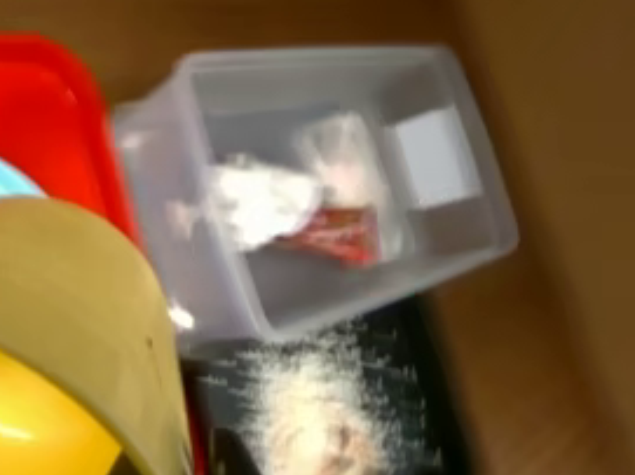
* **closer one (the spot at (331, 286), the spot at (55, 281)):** The spot at (55, 281)
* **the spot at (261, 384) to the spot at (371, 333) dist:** 13.3 cm
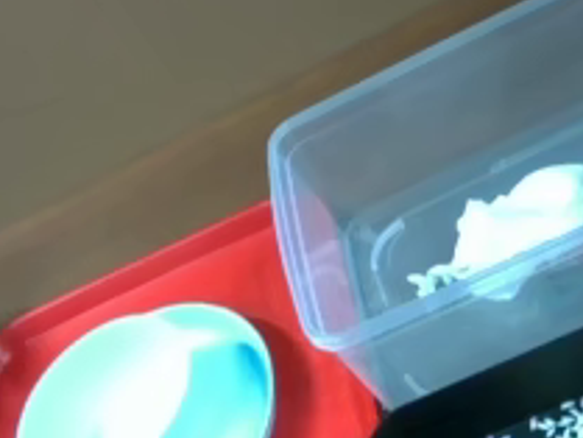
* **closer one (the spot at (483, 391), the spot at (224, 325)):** The spot at (483, 391)
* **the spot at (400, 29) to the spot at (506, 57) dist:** 23.0 cm
